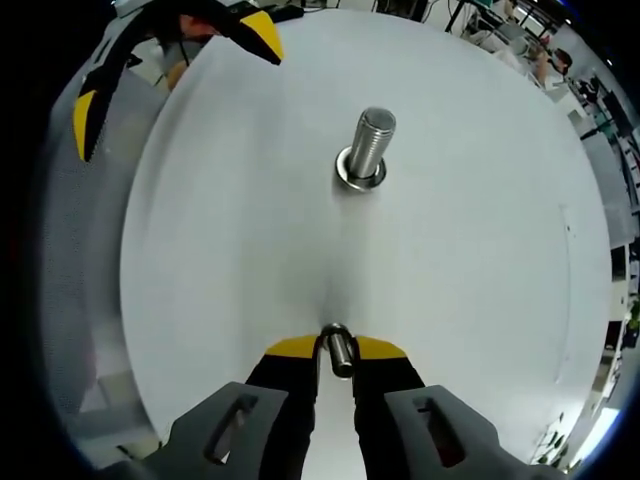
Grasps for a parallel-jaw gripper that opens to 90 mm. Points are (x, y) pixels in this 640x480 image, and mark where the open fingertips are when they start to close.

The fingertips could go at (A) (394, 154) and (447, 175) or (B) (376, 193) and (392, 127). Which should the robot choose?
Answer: B

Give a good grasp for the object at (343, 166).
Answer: [[334, 142], [397, 165]]

